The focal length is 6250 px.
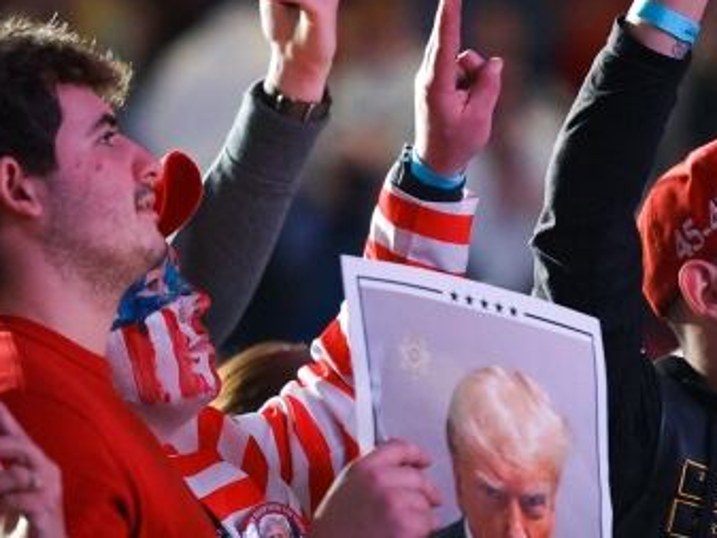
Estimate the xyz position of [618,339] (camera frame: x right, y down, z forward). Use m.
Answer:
(0.34, 0.09, 8.08)

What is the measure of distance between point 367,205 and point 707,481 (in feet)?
40.7

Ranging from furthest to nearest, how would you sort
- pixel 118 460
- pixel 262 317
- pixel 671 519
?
pixel 262 317, pixel 671 519, pixel 118 460

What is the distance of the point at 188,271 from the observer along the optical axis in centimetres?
977

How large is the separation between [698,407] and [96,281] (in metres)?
1.43

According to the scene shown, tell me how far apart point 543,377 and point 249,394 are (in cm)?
262

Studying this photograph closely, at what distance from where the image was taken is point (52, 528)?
6.46 metres

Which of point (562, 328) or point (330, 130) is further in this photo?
point (330, 130)

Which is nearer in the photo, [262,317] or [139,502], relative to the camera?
[139,502]

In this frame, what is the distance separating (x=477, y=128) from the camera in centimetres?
875

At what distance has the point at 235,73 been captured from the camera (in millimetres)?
22677

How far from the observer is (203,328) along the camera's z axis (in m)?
8.68

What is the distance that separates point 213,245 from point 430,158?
103 centimetres

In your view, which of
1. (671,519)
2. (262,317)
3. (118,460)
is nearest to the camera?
(118,460)

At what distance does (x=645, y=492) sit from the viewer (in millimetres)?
8298

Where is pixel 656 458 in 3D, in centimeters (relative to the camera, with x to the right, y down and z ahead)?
(40, 25, 831)

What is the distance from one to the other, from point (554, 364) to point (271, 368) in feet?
8.65

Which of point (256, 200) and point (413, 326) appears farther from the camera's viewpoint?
point (256, 200)

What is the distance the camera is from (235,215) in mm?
9665

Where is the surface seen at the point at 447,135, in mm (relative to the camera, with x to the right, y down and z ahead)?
(125, -187, 8726)

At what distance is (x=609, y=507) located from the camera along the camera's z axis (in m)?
7.65

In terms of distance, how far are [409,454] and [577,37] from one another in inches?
623

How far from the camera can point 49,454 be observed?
6.93 m
